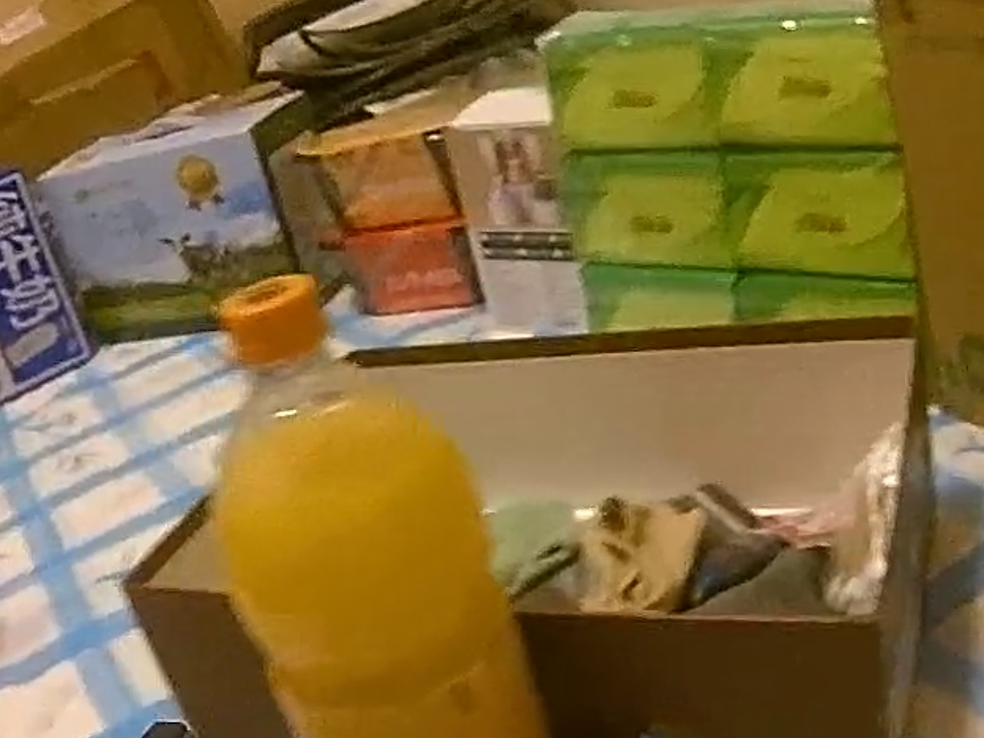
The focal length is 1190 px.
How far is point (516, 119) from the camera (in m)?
0.87
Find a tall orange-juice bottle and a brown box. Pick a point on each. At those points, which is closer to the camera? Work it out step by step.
Tall orange-juice bottle: pixel (344, 510), depth ≈ 35.0 cm
Brown box: pixel (134, 41), depth ≈ 167.5 cm
Compare the depths: 35.0 < 167.5
Closer to the camera: tall orange-juice bottle
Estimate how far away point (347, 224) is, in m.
1.08
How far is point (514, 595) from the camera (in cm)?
60.6
